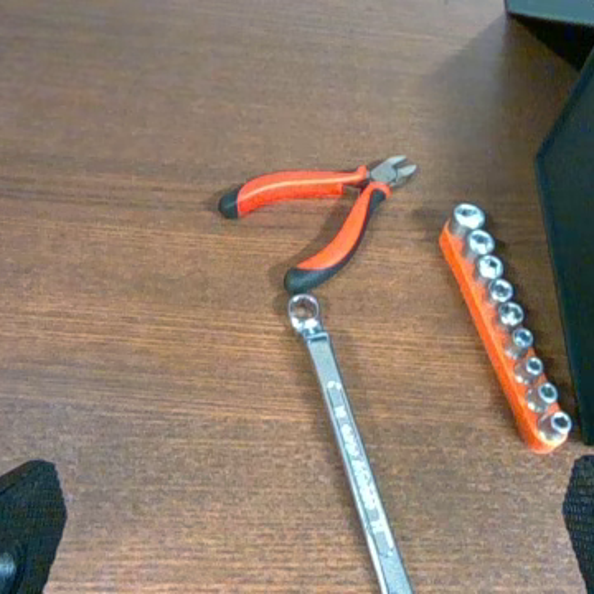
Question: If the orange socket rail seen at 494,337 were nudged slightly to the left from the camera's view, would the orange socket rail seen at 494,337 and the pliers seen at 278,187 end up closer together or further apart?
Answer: Closer together.

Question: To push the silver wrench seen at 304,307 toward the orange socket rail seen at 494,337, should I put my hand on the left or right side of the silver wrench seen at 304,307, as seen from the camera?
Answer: Left.

